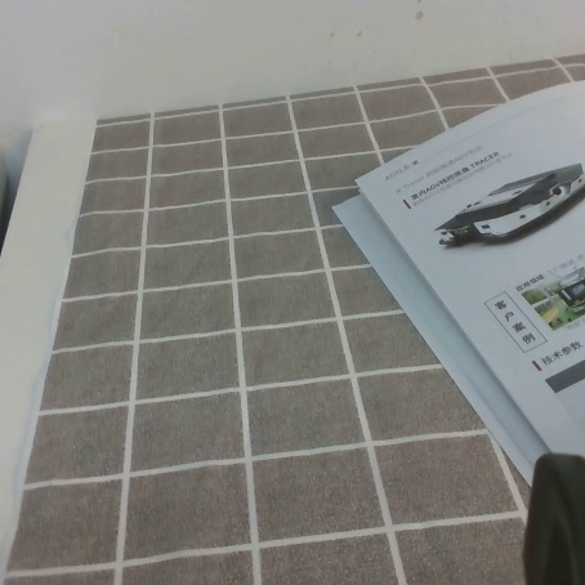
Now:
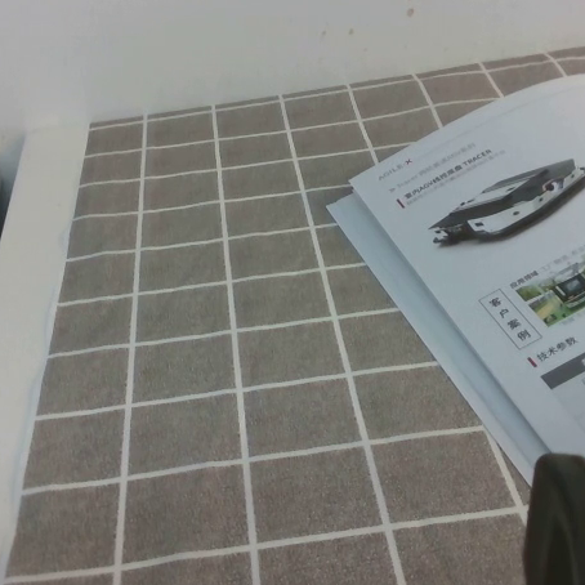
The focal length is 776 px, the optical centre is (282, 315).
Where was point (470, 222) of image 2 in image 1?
[477, 224]
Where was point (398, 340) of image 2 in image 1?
[403, 342]
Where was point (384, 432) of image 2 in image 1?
[388, 433]
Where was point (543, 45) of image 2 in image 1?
[551, 51]
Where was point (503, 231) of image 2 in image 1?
[509, 234]
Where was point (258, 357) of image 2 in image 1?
[262, 356]
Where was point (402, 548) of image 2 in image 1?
[404, 549]
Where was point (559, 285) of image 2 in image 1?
[565, 289]
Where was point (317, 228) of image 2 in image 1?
[323, 229]
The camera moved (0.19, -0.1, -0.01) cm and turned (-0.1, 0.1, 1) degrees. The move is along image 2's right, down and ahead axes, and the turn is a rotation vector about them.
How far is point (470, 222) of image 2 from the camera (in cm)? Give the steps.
Same point in image 1: (477, 224)
Lens distortion: small
With the camera's turn undone = (477, 224) rotated by (0.1, -0.1, -1) degrees = (474, 219)
Shift in x = 474 - 470 = 4 px, too small to triangulate
Depth ≈ 39.1 cm
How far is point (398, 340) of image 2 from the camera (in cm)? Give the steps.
Same point in image 1: (403, 342)
Lens distortion: small
With the camera's turn undone = (403, 342) rotated by (0.1, -0.1, -1) degrees = (402, 339)
Shift in x = 402 - 398 = 4 px, too small to triangulate
Depth ≈ 35.7 cm
